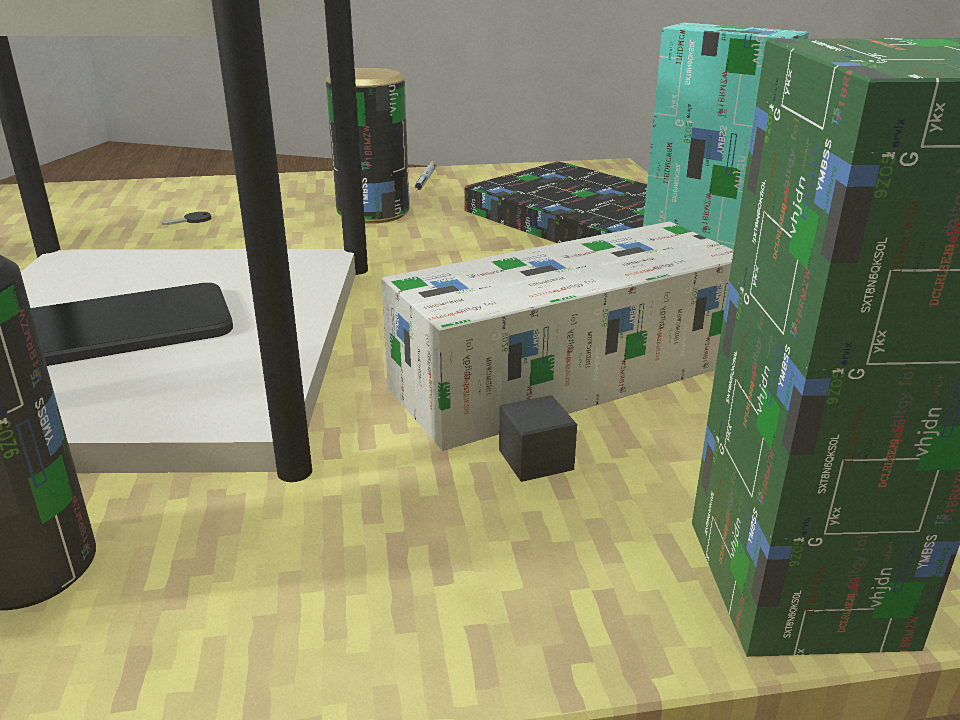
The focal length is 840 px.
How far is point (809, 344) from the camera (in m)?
0.25
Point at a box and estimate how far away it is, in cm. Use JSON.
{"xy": [553, 326], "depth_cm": 42.6}
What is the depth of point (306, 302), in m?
0.55
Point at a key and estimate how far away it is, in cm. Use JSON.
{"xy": [190, 218], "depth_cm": 73.9}
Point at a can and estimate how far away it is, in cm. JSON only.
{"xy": [379, 143], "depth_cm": 70.1}
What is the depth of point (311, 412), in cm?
45.5
